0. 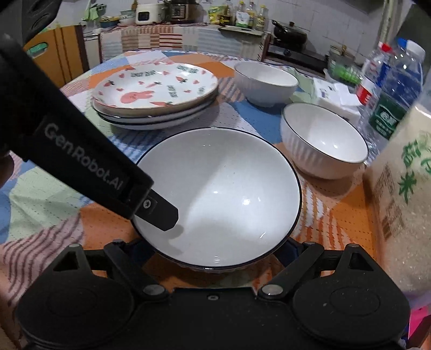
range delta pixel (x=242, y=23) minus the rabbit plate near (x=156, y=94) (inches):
34.5
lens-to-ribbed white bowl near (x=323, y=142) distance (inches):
9.6
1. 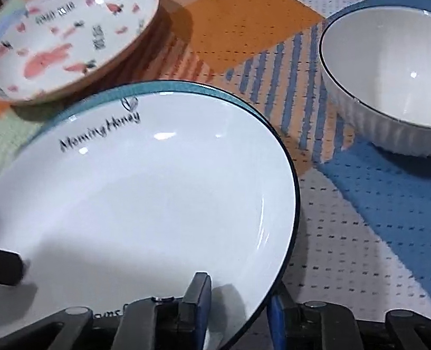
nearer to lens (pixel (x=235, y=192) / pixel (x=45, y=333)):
pixel (x=45, y=333)
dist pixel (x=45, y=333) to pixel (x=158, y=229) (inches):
4.7
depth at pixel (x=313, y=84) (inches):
11.3
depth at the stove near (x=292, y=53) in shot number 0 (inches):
41.7
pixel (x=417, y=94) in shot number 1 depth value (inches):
9.5
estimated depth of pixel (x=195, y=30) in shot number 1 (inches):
14.0
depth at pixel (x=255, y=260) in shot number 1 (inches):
5.9
